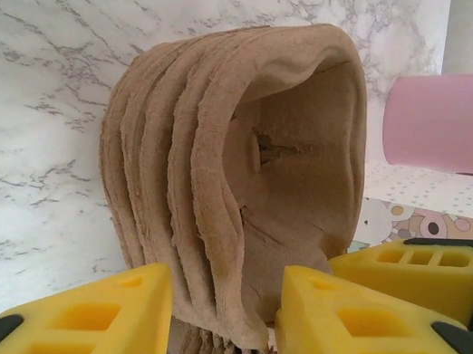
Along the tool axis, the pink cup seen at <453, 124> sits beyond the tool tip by 26.4 cm.
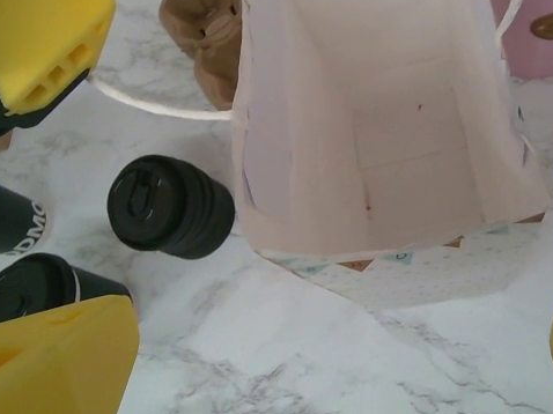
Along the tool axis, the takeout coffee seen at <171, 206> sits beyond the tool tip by 26.8 cm.
